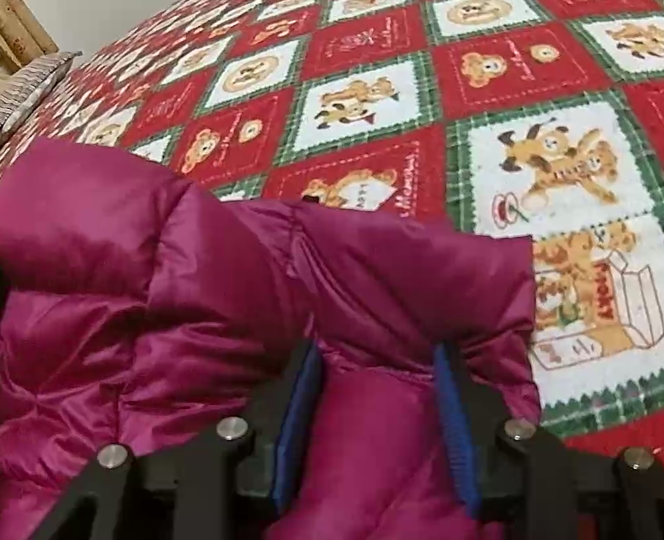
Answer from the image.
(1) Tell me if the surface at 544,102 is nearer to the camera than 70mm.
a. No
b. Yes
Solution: a
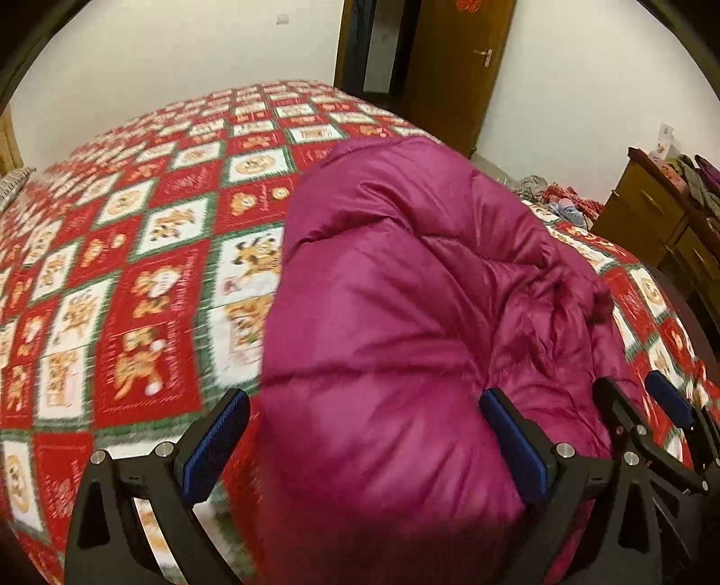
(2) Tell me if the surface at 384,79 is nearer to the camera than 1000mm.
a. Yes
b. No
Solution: b
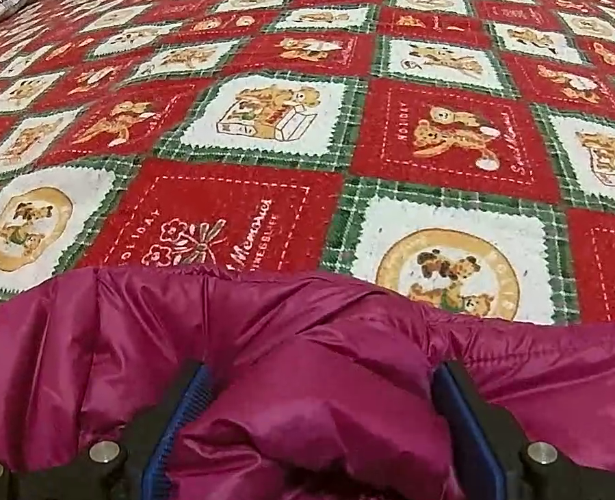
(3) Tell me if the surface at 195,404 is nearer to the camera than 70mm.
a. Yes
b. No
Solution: b
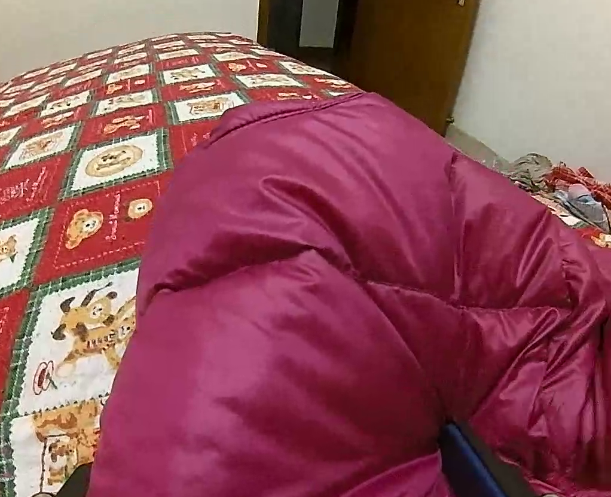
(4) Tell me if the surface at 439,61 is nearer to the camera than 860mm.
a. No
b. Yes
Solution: a
